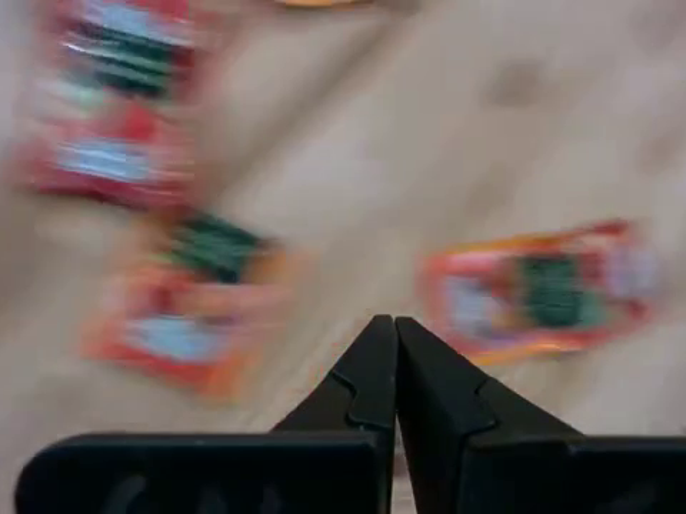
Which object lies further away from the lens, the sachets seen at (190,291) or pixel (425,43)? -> pixel (425,43)
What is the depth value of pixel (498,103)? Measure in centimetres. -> 25.8 centimetres
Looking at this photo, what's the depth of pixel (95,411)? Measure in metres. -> 0.196 metres
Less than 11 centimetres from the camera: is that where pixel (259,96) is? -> no
